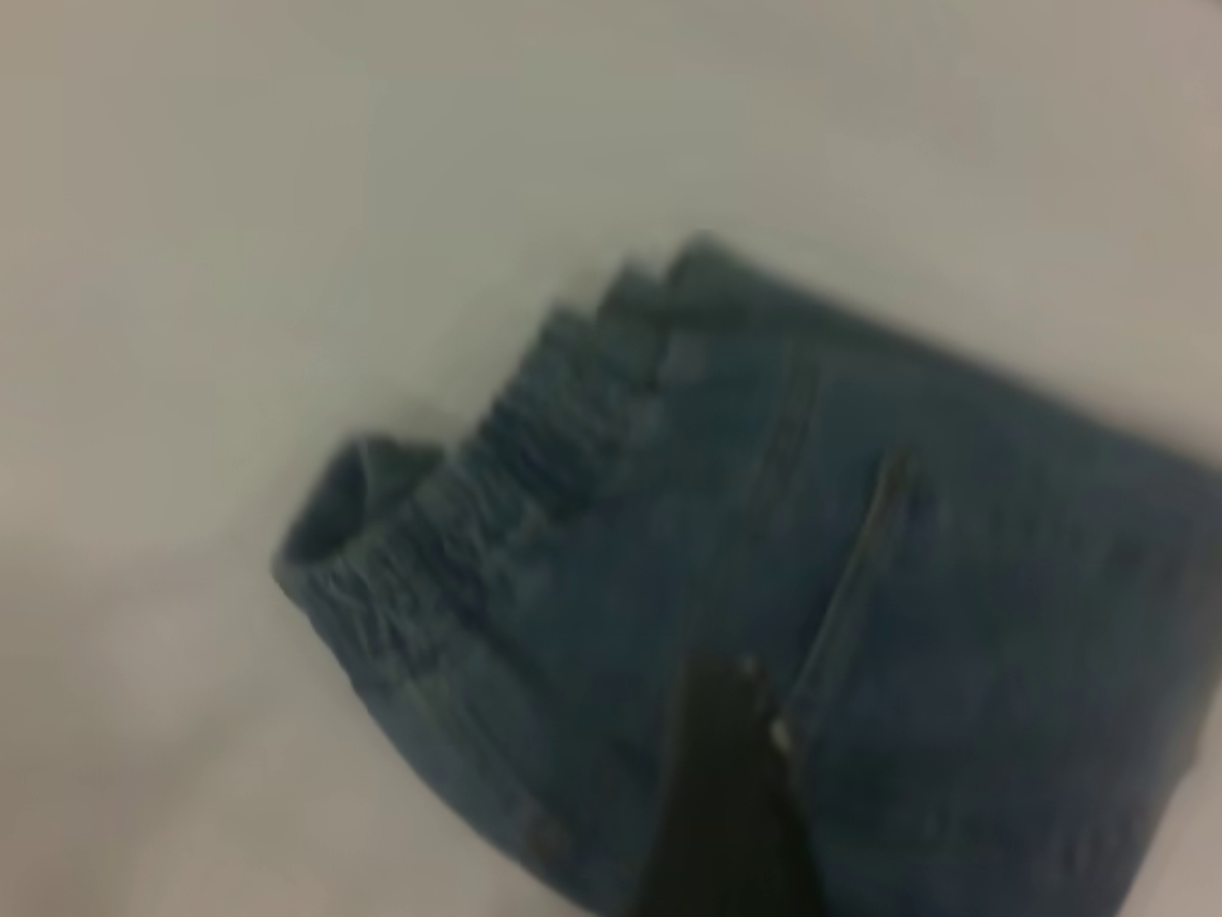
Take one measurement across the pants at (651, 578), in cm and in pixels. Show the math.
True size ≈ 30.9 cm
Edge pixels: (347, 446), (1167, 803)
Size in the image = √((1167 - 347)² + (803 - 446)²) = 894 px
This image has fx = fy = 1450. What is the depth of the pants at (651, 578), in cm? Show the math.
Depth = focal length × true size / size in the image = 1450 × 30.9 / 894 = 50.1 cm
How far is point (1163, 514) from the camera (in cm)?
51.8
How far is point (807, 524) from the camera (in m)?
0.523
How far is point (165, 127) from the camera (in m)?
0.576
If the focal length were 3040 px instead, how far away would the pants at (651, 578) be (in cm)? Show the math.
Depth = focal length × true size / size in the image = 3040 × 30.9 / 894 = 105.1 cm
